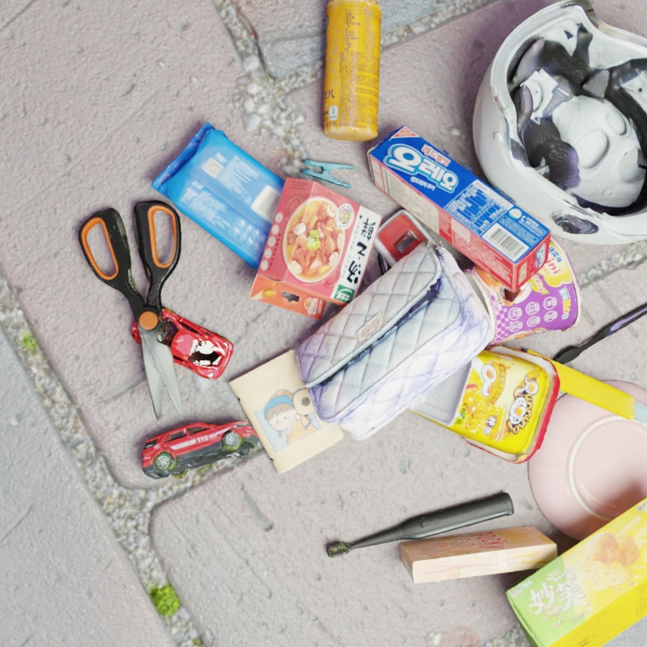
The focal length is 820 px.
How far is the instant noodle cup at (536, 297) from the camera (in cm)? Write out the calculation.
Edge pixels: (485, 306), (575, 275)
Actual size across the view: about 10.1 cm
Size in the image = sqrt((575 - 485)^2 + (306 - 275)^2) = 95 px
Distance = focal length * actual size / size in the image = 820 * 10.1 / 95 = 87.2 cm
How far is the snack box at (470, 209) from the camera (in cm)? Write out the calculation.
Edge pixels: (378, 144), (540, 269)
Actual size across the view: about 20.8 cm
Size in the image = sqrt((540 - 378)^2 + (269 - 144)^2) = 205 px
Distance = focal length * actual size / size in the image = 820 * 20.8 / 205 = 83.2 cm
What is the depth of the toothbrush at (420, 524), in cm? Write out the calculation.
Edge pixels: (326, 552), (512, 501)
Actual size across the view: about 21.4 cm
Size in the image = sqrt((512 - 326)^2 + (552 - 501)^2) = 193 px
Distance = focal length * actual size / size in the image = 820 * 21.4 / 193 = 90.9 cm
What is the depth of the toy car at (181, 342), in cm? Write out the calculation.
Edge pixels: (134, 324), (224, 370)
Actual size across the view: about 10.6 cm
Size in the image = sqrt((224 - 134)^2 + (370 - 324)^2) = 101 px
Distance = focal length * actual size / size in the image = 820 * 10.6 / 101 = 86.1 cm
